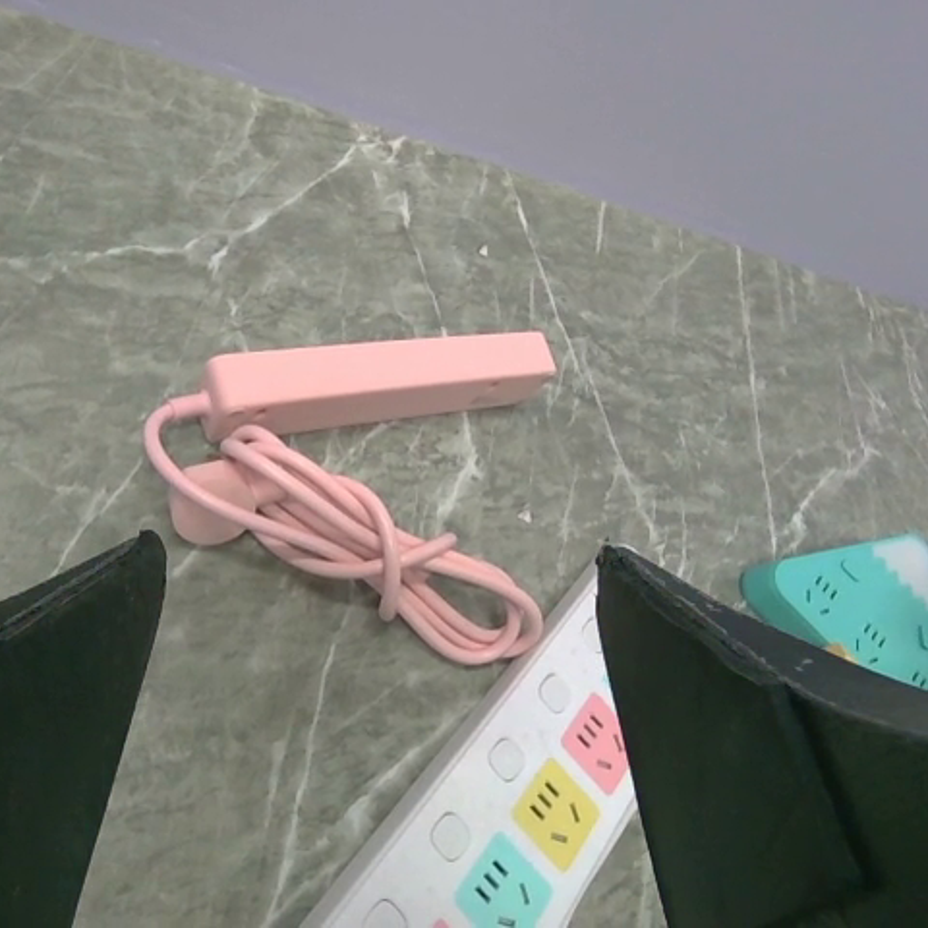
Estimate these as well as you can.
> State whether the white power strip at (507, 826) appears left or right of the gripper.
Right.
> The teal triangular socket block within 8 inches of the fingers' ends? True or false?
False.
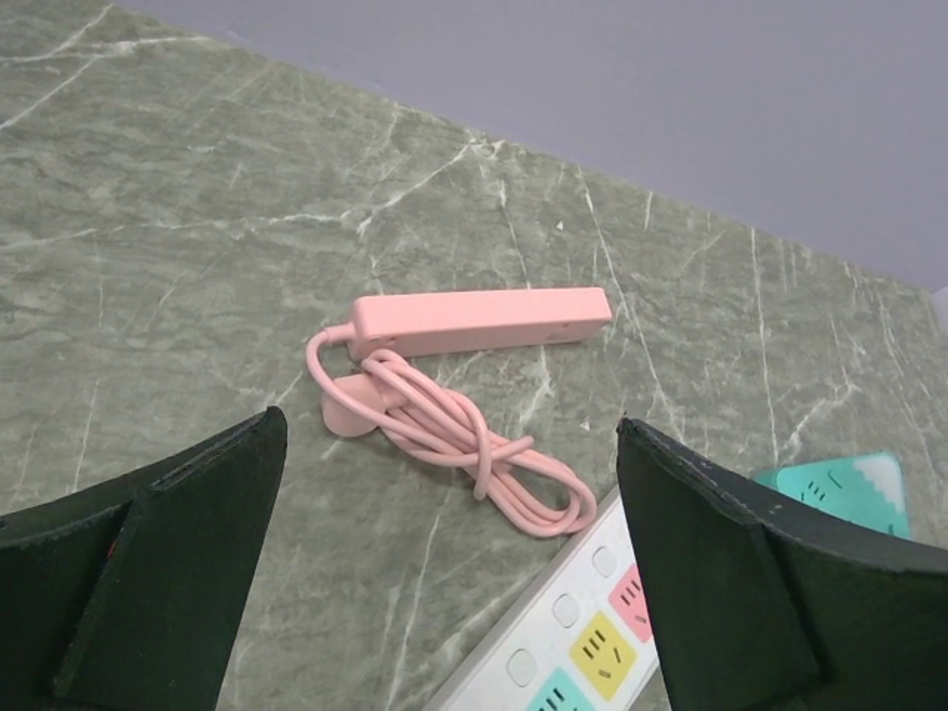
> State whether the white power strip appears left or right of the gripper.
Right.
